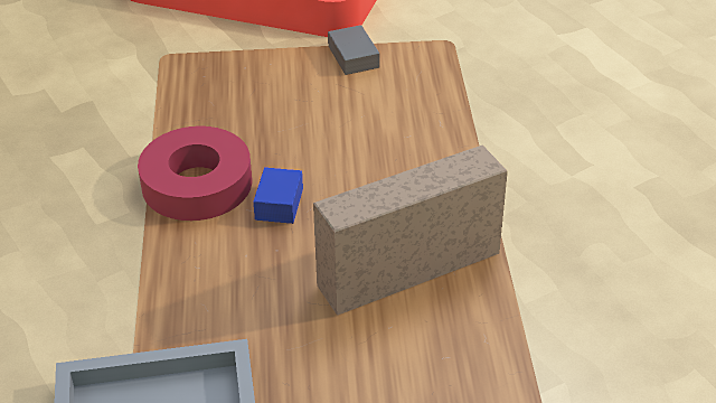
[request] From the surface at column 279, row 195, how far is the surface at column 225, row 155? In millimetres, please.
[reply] ~50 mm
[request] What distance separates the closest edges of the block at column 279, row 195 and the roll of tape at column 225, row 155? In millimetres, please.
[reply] ~9 mm
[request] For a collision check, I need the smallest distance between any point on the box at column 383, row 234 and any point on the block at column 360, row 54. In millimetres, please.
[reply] ~177 mm
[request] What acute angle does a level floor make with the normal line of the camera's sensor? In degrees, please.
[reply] ~42°
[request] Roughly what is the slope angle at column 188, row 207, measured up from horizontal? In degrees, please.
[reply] ~90°
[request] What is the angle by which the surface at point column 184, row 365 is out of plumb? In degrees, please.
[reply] ~0°
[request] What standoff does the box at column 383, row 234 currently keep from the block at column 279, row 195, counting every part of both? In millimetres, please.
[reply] ~54 mm
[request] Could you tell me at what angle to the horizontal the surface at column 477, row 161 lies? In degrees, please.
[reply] ~0°
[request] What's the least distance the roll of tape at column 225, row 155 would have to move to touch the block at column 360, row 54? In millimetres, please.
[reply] ~114 mm
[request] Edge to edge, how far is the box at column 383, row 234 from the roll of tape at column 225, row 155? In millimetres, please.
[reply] ~86 mm
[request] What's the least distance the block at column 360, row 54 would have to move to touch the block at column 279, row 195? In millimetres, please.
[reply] ~125 mm
